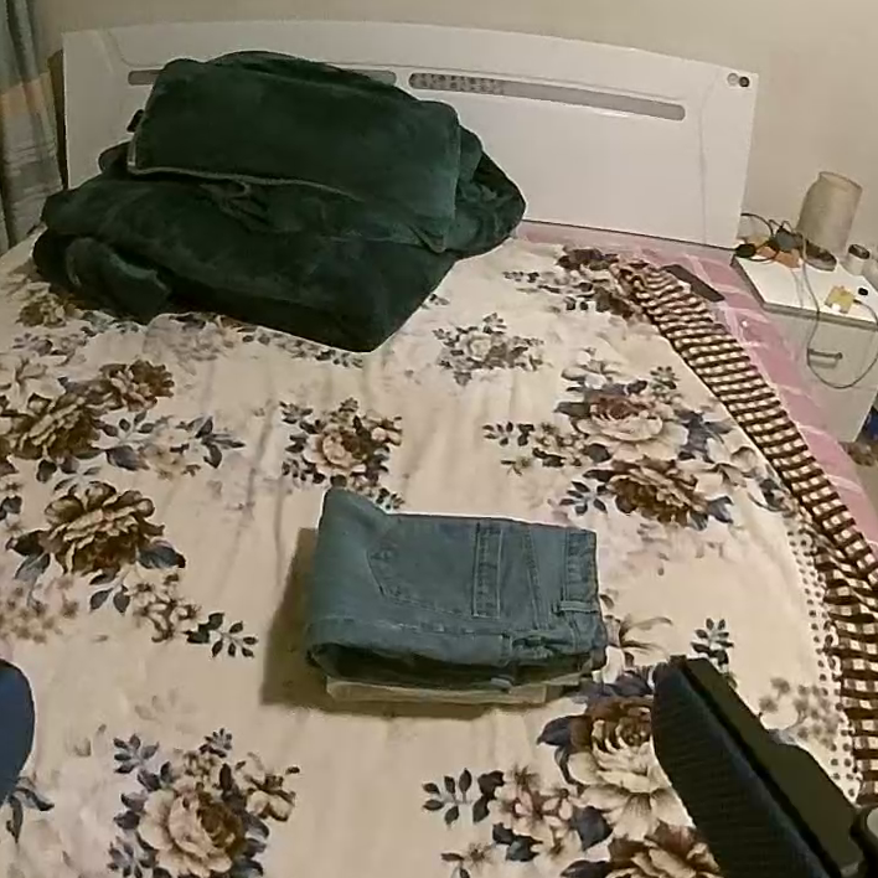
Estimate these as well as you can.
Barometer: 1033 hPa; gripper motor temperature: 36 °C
Give me the longest visible dimension of the pants at <454, 592>. Answer in feet. Roughly is fine.
1 ft.
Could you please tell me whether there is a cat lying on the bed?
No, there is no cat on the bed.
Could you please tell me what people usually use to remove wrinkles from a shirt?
A clothes iron
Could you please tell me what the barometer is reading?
The barometer is reading 1033 hPa.
Give me the range from the camera to the white headboard at <582, 145>. Answer in feet. Roughly is fine.
6 ft.
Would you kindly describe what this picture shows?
A bed with a floral cover holds folded jeans and a heap of dark green plush fabric, with a white headboard behind and a cluttered white nightstand to the right.
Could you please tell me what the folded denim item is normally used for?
Wearing on the legs
